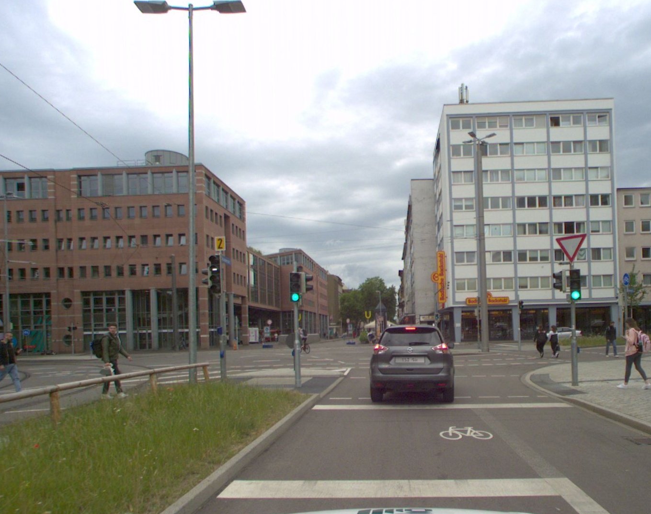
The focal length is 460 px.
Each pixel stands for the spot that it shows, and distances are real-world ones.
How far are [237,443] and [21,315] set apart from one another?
59482 millimetres

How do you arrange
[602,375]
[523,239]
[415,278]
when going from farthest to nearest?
[415,278]
[523,239]
[602,375]

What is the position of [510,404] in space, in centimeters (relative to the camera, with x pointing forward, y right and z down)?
(890, 385, 297)

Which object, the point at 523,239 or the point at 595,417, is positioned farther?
the point at 523,239

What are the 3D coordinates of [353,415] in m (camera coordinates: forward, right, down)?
(8.29, 0.54, 2.88)

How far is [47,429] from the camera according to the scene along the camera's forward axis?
5.64 m

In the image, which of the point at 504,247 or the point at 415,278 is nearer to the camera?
the point at 504,247

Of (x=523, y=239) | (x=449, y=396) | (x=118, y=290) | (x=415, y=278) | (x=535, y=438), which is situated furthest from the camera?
(x=415, y=278)

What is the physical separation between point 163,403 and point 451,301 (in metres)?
43.4

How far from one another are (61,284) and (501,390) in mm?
55557

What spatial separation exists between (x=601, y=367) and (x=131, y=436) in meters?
15.9

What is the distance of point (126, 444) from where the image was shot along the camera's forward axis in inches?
194

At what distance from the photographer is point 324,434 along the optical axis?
21.8ft

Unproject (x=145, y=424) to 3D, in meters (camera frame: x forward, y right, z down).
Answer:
(5.71, -2.14, 2.00)

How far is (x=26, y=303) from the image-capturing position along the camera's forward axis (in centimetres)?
5959

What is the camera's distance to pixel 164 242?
5467 centimetres

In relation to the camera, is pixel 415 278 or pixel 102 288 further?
pixel 415 278

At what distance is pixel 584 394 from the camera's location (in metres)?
9.36

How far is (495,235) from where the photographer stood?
157 feet

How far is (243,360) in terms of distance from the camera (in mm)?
26476

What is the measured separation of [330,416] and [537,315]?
4917 cm

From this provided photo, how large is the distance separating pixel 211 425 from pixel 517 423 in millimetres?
4712

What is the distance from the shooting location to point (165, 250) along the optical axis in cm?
5436
